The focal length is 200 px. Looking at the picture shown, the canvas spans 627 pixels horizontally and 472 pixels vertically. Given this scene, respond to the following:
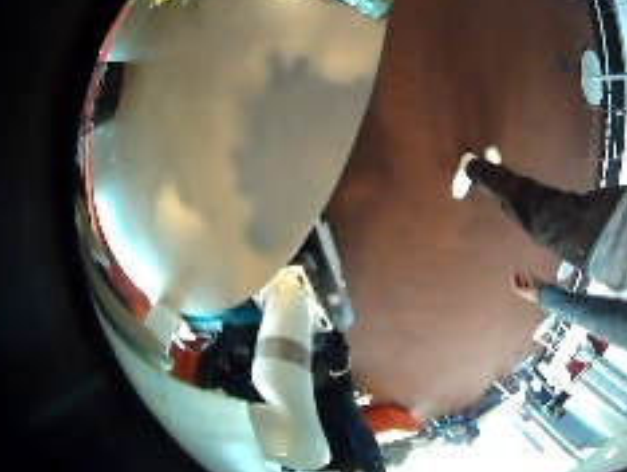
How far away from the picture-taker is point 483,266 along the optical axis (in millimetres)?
1053

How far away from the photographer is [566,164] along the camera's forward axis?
2.010 ft

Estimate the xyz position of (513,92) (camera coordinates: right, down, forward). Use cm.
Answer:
(99.3, -79.1, 52.0)

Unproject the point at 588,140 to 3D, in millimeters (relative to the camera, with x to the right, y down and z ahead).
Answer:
(2235, -730, 425)

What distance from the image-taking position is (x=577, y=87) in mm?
272

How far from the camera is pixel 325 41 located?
7.24 inches

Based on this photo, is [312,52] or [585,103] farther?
[585,103]

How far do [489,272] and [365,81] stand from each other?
4.956 feet

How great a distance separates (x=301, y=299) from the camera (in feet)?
1.40

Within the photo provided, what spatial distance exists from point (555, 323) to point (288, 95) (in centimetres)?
431.5

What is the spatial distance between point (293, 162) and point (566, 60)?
2028 mm

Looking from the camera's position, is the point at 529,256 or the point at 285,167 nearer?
the point at 285,167

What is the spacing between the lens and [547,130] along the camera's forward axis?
0.55 metres

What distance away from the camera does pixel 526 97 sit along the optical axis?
51.2 centimetres

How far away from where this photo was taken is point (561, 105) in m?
0.43

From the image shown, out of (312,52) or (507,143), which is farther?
(507,143)

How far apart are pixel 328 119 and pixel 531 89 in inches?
55.98

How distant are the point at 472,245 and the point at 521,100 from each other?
39.48 inches

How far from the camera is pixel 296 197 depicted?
275mm

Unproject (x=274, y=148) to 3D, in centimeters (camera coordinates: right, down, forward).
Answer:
(-5.4, -10.0, 25.3)

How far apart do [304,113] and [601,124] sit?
8.815 feet
